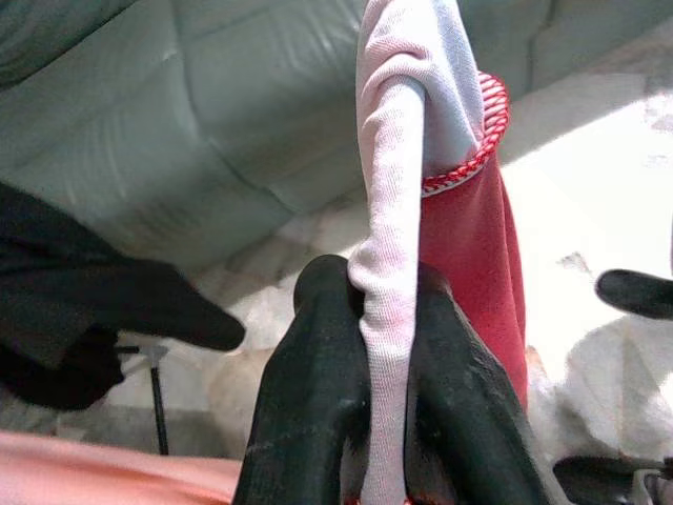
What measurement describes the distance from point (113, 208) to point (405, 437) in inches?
27.23

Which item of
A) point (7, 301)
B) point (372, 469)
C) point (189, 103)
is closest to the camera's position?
point (372, 469)

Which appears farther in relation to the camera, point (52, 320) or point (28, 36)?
point (28, 36)

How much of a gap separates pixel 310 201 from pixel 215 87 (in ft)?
0.938

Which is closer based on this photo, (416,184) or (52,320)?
(416,184)

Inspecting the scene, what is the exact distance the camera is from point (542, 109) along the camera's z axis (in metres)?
0.854

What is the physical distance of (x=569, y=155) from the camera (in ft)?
2.626

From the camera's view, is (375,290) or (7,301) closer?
(375,290)

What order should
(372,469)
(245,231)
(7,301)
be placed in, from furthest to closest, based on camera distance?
(245,231)
(7,301)
(372,469)

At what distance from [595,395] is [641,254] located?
244 mm

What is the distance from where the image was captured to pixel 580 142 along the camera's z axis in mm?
802

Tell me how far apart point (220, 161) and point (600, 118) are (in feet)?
2.322

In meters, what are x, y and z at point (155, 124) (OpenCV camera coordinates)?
(-0.274, -0.189, 0.629)

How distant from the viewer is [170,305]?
1.256 feet

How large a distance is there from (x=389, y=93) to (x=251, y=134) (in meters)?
0.576

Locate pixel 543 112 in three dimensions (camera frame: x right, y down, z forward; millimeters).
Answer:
(408, -282, 851)

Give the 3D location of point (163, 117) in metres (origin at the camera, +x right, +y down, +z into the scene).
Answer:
(-0.261, -0.200, 0.627)

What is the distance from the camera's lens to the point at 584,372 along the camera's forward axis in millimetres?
667

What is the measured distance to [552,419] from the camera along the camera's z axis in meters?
0.660

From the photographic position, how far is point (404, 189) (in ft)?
0.213

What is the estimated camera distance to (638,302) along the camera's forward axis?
65.6 centimetres

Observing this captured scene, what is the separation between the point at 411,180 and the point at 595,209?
81.4cm

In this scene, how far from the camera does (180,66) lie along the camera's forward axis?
0.670 m
